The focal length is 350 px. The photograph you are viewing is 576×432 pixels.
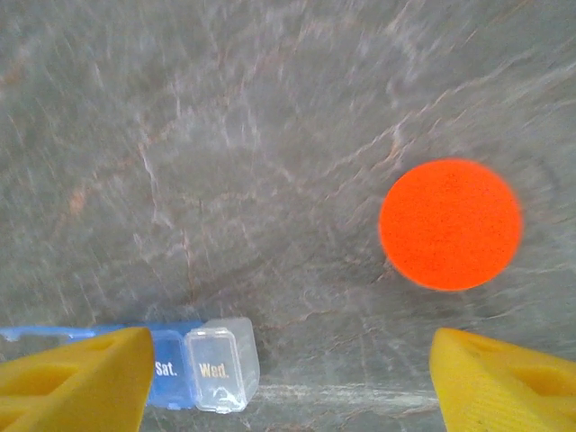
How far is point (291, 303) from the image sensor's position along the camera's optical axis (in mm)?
177

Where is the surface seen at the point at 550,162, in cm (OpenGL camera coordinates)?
(10.1, 2.0, -13.6)

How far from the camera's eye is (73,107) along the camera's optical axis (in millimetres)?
216

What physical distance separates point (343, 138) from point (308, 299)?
0.079 m

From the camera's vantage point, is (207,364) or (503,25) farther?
(207,364)

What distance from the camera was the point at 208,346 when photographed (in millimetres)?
168

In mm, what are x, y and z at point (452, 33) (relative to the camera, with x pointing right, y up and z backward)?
(66, 74, -144)

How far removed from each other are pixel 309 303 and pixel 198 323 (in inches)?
2.45

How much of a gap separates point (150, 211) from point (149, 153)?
33 mm

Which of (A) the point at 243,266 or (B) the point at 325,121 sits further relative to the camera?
(A) the point at 243,266

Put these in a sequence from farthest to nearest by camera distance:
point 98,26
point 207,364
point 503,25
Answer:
1. point 98,26
2. point 207,364
3. point 503,25

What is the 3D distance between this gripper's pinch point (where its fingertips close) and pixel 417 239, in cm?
7.0

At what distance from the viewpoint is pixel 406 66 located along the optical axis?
0.150 m

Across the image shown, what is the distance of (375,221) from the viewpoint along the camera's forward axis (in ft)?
0.524

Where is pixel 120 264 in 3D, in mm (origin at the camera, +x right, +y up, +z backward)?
(-105, -31, -213)

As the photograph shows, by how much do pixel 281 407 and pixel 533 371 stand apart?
144 millimetres

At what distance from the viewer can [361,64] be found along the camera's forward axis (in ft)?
0.514

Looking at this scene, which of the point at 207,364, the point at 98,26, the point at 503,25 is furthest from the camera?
the point at 98,26

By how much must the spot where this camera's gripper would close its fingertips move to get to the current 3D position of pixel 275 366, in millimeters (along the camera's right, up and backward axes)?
(-9, -45, -89)

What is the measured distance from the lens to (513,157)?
14.0 centimetres

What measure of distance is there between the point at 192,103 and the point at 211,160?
32 mm

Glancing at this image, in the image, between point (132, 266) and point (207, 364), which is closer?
point (207, 364)

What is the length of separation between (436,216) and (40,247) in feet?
0.816

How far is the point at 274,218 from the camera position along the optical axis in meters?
0.177

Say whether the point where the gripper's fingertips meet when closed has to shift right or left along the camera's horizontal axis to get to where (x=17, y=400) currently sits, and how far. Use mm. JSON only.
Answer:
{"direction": "left", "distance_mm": 47}

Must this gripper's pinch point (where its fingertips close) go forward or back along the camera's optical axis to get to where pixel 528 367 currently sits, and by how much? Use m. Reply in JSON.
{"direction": "back", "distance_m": 0.023}

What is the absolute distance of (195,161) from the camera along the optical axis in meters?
0.189
